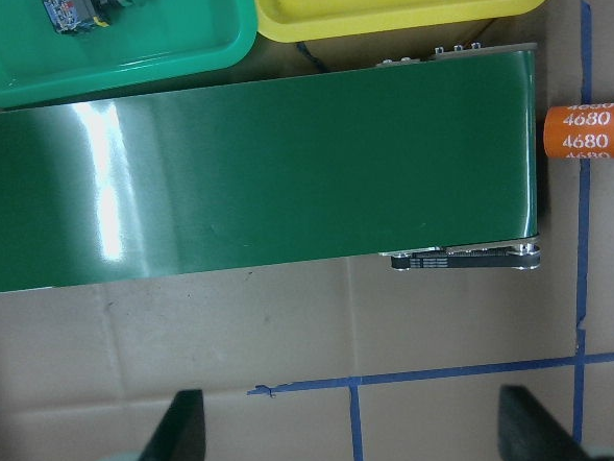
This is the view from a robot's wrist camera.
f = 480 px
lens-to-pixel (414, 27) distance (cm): 42.7
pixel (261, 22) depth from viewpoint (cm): 40.1
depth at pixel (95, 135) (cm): 38.2
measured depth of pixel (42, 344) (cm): 50.6
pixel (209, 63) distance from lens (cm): 40.7
